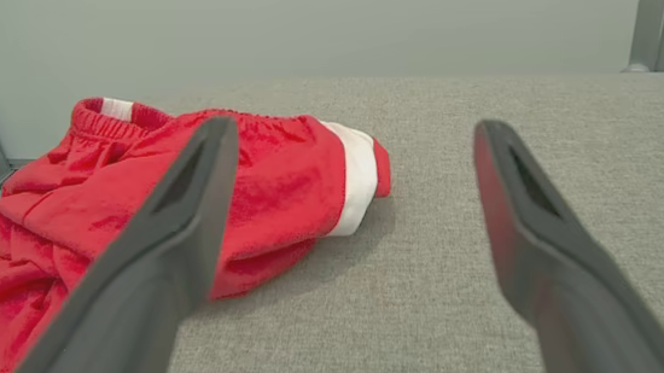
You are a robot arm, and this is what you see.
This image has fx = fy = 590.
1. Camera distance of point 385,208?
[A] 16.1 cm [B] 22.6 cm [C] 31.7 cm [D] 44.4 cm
C
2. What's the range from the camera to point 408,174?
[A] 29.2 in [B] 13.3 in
B
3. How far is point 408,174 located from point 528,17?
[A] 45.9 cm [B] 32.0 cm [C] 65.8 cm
A
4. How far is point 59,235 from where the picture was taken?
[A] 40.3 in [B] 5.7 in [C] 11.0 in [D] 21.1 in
C
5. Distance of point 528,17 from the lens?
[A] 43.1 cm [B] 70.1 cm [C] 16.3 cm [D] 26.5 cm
B
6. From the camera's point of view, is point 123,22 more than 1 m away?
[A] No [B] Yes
A
